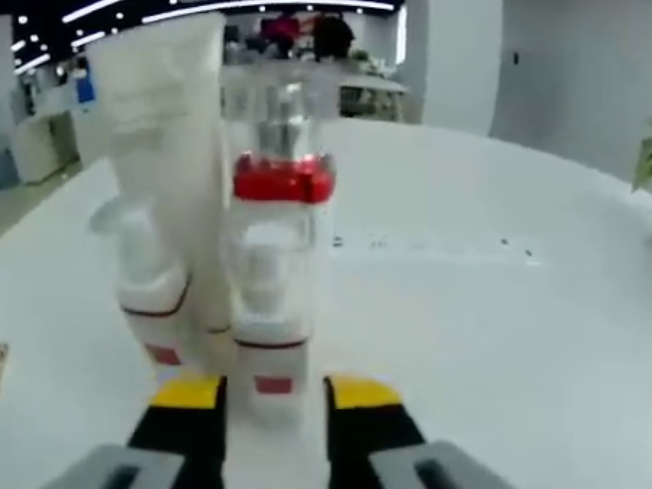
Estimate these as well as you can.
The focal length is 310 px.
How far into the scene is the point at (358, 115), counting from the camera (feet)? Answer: 9.9
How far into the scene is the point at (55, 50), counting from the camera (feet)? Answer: 8.6
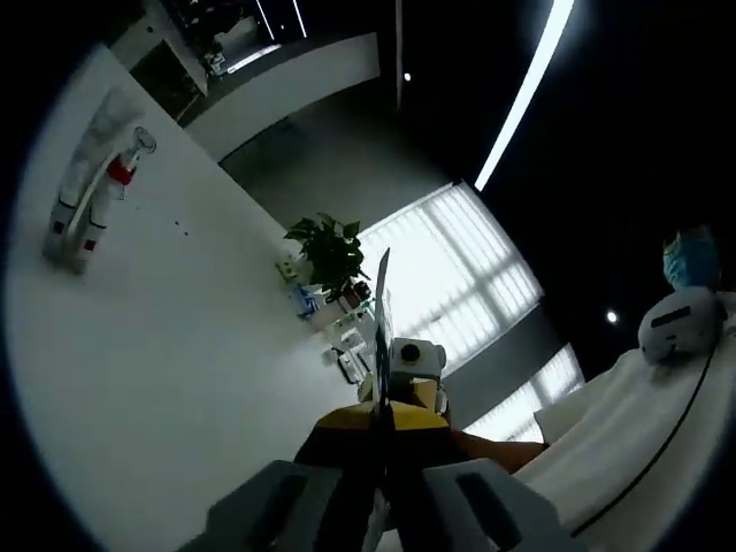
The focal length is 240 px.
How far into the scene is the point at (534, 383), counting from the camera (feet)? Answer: 7.3
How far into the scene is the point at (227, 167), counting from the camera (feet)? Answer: 8.5
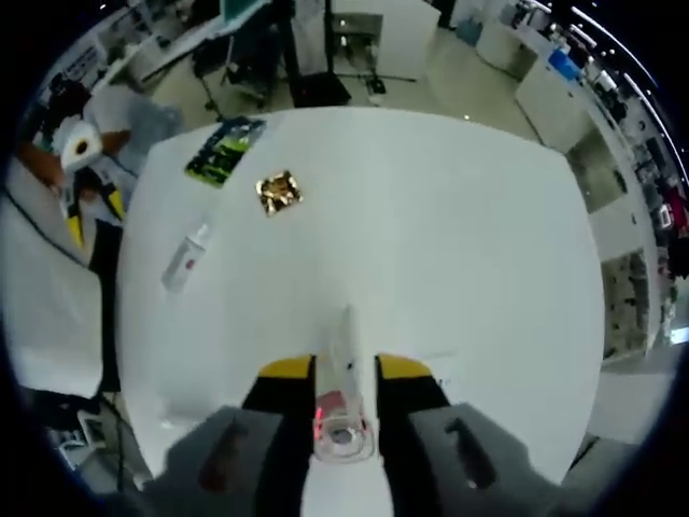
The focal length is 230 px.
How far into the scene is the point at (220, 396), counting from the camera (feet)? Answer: 0.8
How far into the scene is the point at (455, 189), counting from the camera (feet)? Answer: 1.1
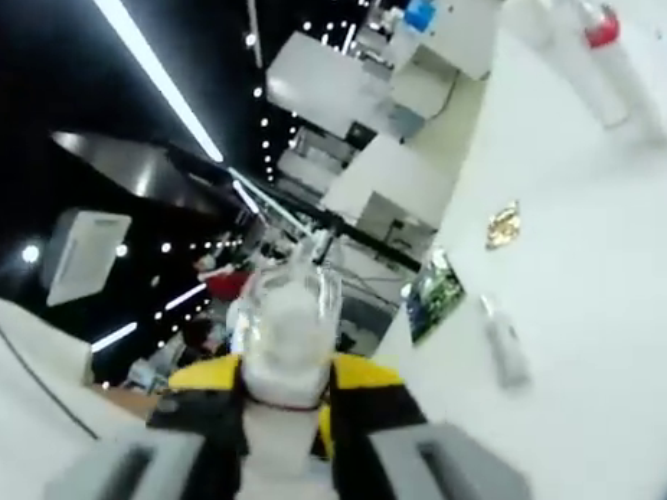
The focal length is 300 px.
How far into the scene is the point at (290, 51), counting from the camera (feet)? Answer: 13.4
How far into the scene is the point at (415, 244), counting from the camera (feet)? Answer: 7.2
